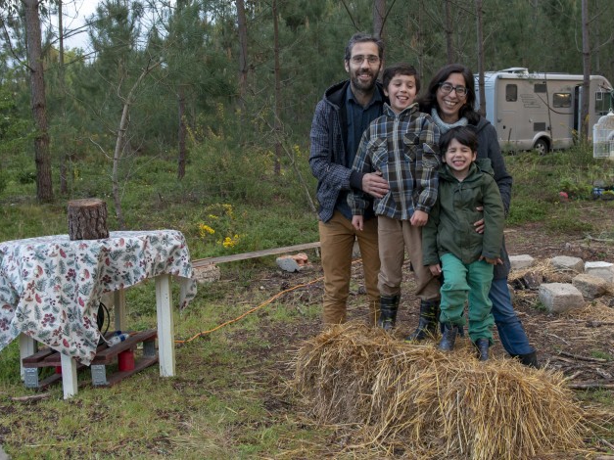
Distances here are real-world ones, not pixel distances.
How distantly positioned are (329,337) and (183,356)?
1.42m

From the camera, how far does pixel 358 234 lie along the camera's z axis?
4.08 meters

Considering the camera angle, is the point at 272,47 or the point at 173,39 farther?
the point at 272,47

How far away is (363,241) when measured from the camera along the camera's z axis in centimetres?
407

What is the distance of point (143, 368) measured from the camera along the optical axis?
4458 mm

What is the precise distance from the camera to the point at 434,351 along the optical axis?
3318 mm

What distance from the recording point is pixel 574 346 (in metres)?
4.48

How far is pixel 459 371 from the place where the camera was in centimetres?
312

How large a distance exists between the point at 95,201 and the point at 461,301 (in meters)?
2.15

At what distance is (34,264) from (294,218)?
6040 millimetres

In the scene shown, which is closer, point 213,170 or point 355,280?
point 355,280

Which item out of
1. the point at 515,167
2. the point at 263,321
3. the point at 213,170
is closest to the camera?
the point at 263,321

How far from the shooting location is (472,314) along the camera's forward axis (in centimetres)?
364

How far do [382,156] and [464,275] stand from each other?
742 millimetres

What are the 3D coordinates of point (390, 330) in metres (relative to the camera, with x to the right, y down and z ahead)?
(0.45, 0.54, 3.84)

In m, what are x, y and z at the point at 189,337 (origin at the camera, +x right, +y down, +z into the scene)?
(-0.84, 0.77, 5.16)

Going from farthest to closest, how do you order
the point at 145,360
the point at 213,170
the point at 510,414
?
the point at 213,170
the point at 145,360
the point at 510,414

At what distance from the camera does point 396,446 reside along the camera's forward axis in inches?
124

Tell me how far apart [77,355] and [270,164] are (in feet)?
29.6

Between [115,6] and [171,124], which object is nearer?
[115,6]

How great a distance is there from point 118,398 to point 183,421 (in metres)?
0.55

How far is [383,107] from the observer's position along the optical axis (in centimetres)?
386

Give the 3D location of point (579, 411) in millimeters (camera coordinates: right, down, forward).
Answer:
(1276, 852, 3344)
